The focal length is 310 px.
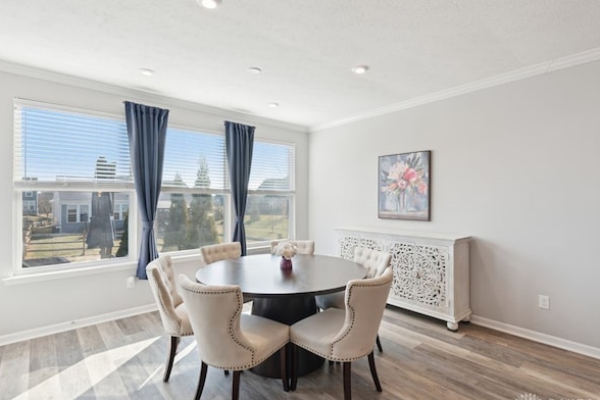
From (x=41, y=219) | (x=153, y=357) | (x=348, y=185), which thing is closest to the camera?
(x=153, y=357)

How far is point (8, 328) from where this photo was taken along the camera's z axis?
297cm

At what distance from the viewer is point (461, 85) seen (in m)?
3.48

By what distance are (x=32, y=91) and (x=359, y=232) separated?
12.7ft

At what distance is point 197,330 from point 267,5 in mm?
2134

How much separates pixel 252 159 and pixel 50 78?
2.55 m

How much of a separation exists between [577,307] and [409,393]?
1.86 m

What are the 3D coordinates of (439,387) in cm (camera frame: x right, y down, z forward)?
(102, 137, 227)

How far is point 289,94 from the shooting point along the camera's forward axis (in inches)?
149

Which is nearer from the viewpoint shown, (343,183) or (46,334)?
(46,334)

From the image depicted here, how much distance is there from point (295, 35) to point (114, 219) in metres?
2.89

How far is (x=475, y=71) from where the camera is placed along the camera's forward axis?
10.2ft

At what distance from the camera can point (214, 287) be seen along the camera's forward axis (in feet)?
5.87

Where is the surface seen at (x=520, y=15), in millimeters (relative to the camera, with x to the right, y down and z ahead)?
(1527, -1273, 2171)

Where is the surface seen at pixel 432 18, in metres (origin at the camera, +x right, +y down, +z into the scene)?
(0.93, -1.27, 2.20)

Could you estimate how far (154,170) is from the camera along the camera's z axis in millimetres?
3731

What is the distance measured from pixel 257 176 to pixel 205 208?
3.35 ft

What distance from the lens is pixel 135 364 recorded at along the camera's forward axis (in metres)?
2.57

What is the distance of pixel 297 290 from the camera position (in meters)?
2.13

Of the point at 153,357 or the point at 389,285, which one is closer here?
the point at 389,285

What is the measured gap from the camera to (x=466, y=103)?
3537mm

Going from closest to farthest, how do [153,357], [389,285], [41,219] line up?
1. [389,285]
2. [153,357]
3. [41,219]

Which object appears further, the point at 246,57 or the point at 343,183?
the point at 343,183
